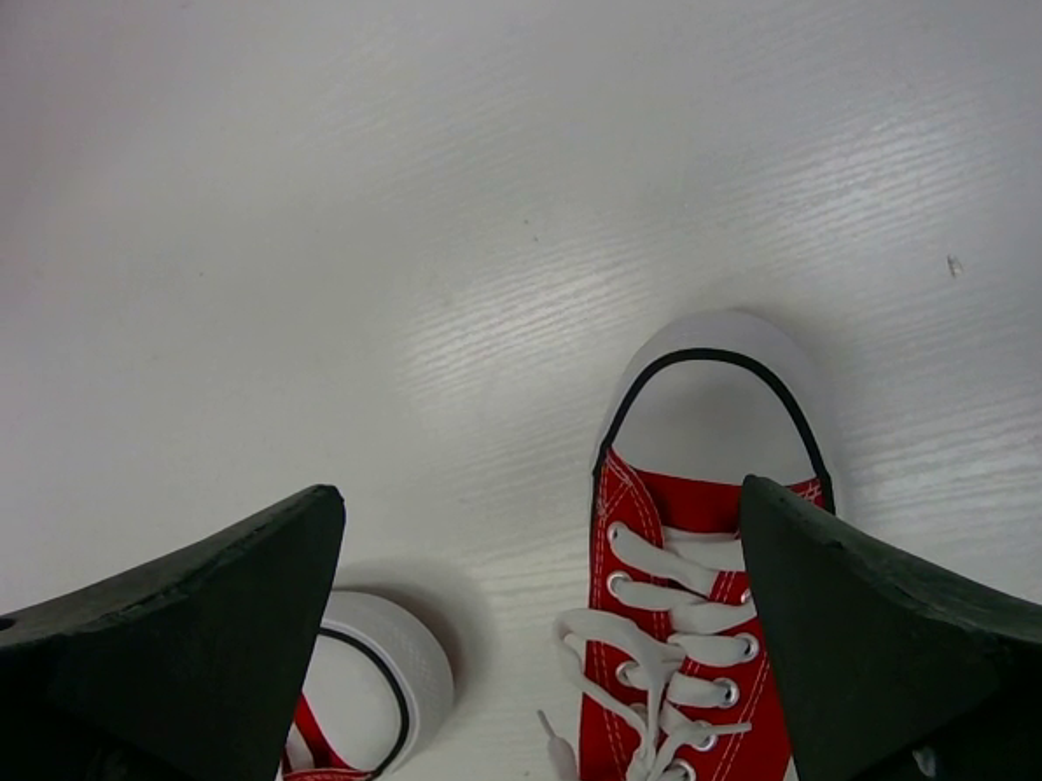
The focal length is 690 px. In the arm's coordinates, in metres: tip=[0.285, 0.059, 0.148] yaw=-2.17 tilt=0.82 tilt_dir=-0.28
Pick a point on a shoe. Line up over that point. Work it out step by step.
Shoe: at (682, 725)
Going straight down, the gripper lands at: (627, 440)
Offset right in the picture ≈ 0.022 m
Offset up in the picture ≈ -0.088 m
Picture right, in the arm's axes = (cos(yaw), sin(yaw)) = (cos(-2.17), sin(-2.17)) = (-0.564, -0.826)
Picture up, in the arm's axes = (-sin(yaw), cos(yaw)) = (0.826, -0.564)
Move = offset right × picture right + offset up × picture up = 0.022 × (-0.564, -0.826) + (-0.088) × (0.826, -0.564) = (-0.085, 0.031) m
Goal = tip + move = (0.285, 0.059) + (-0.085, 0.031) = (0.200, 0.090) m
Length of the move = √((-0.085)² + 0.031²) = 0.090 m
Lined up before the move (within 0.02 m)? 0.090 ≥ 0.02, so no
